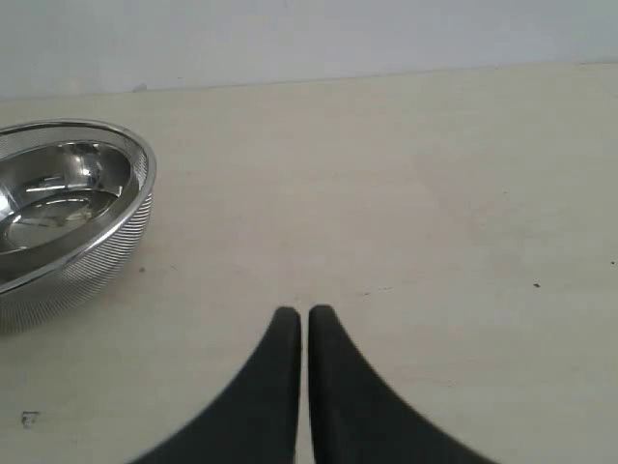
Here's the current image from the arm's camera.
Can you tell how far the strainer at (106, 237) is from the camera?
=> about 0.300 metres
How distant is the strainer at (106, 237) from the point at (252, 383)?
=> about 0.245 metres
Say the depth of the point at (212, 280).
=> about 0.350 metres
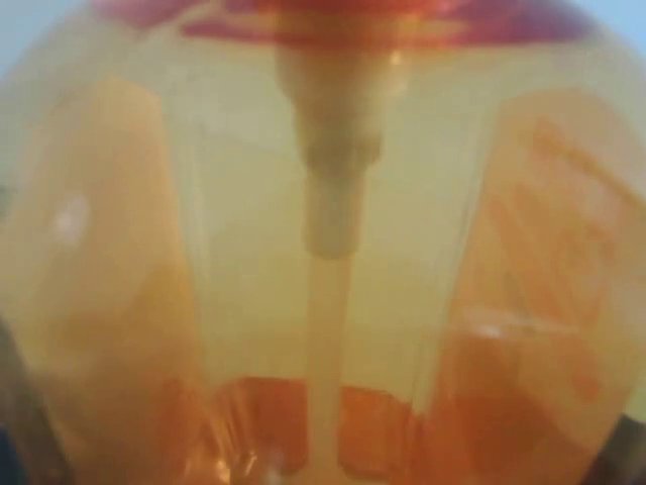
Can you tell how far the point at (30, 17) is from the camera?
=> about 0.402 metres
